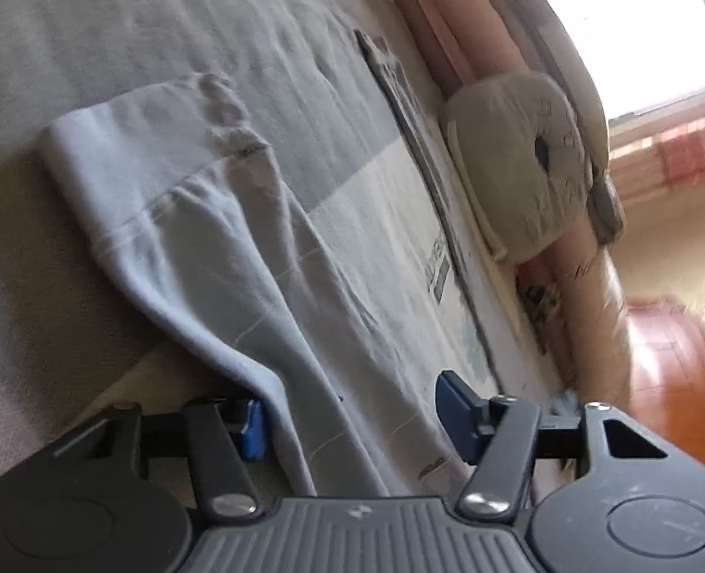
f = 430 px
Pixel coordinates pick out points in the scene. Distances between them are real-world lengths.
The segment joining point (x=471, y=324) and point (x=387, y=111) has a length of two hundred twenty-eight millimetres.
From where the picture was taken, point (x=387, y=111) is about three hundred ninety-three millimetres away.
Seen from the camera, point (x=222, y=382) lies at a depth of one hundred twenty-four millimetres.
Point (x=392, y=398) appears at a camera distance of two hundred eight millimetres.
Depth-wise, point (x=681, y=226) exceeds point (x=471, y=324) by one thousand six hundred fifty-six millimetres.
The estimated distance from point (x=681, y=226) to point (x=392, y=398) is two thousand seven hundred eighty-four millimetres.
